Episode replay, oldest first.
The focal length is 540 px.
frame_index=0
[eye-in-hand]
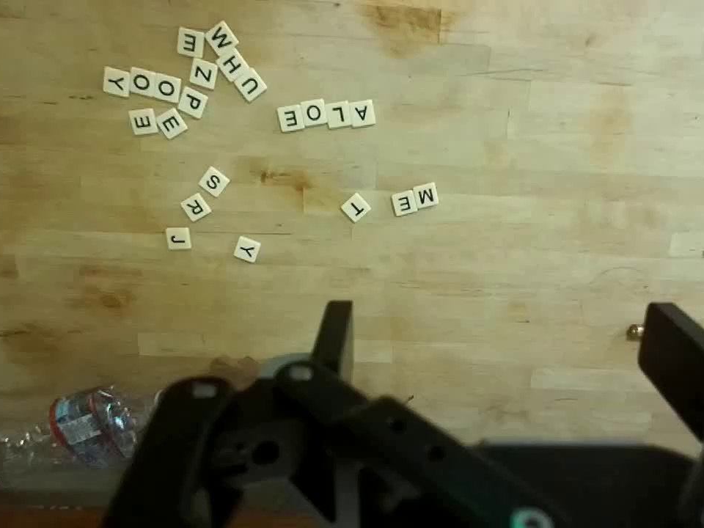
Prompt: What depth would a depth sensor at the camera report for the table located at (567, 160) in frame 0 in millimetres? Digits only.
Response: 435

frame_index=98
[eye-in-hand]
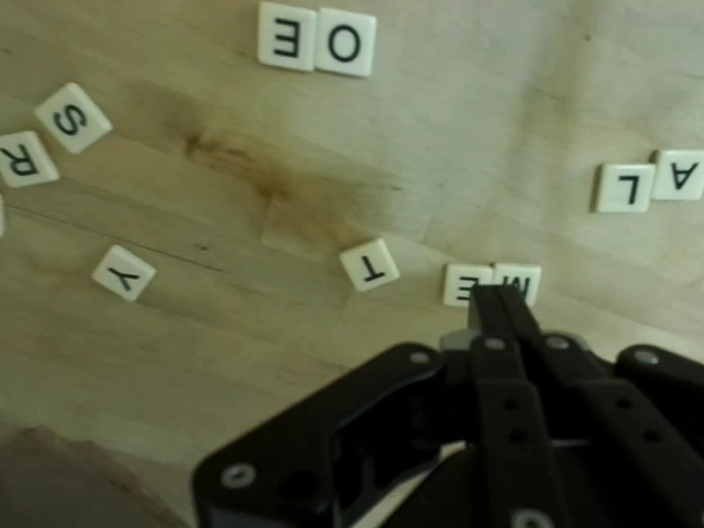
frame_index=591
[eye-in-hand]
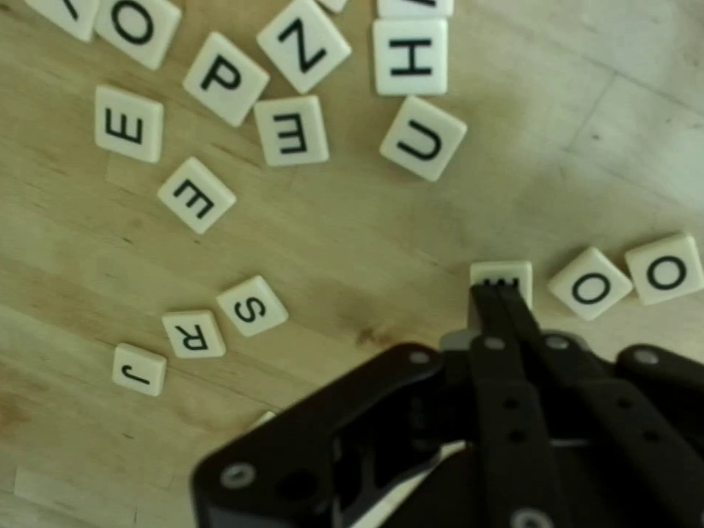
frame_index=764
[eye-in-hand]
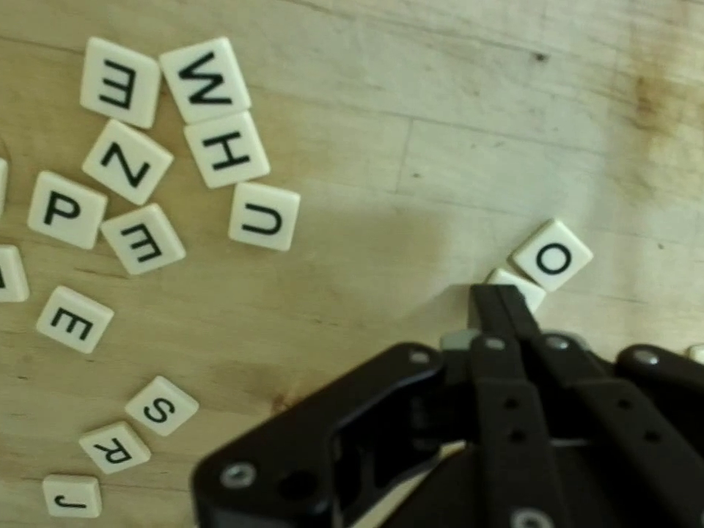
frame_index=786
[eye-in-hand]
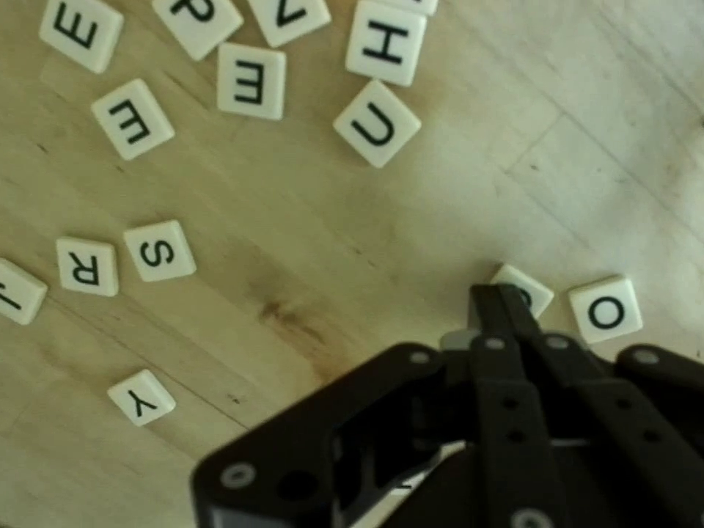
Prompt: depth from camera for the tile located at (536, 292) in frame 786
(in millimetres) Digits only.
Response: 168

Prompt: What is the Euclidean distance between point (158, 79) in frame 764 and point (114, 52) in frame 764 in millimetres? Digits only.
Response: 12

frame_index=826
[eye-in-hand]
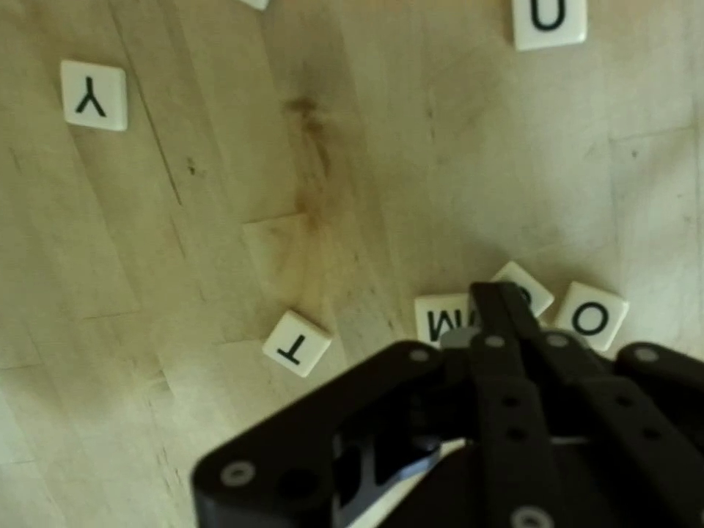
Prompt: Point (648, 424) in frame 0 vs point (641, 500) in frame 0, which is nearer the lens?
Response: point (641, 500) in frame 0

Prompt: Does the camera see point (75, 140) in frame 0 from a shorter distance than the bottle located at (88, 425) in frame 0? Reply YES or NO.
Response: YES

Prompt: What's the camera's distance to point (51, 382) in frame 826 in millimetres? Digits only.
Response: 218

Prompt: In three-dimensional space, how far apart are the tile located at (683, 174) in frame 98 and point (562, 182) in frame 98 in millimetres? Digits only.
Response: 43

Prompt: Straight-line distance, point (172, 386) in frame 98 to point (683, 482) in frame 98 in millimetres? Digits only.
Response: 230

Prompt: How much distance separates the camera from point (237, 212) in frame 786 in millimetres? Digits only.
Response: 176

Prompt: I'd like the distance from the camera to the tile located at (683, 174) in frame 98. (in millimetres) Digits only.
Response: 188

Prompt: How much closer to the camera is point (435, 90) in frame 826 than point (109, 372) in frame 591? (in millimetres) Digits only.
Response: 67

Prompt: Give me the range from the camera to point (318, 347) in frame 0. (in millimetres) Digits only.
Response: 130

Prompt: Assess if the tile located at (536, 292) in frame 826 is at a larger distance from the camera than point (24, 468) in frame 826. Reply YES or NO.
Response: NO

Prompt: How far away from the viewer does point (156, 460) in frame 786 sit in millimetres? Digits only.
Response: 224

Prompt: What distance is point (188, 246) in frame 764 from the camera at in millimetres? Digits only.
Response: 173

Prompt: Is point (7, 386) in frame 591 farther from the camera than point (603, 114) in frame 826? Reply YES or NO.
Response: YES

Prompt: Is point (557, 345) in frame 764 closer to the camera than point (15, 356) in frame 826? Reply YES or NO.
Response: YES

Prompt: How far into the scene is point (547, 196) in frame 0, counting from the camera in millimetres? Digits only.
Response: 445

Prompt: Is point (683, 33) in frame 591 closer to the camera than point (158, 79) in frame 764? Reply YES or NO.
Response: YES

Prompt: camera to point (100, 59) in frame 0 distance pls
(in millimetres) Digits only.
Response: 428

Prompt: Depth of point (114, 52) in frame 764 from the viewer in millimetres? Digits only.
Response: 146

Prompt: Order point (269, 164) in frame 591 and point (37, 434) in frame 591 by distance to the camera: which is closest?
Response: point (269, 164) in frame 591

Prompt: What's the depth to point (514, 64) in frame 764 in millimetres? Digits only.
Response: 146

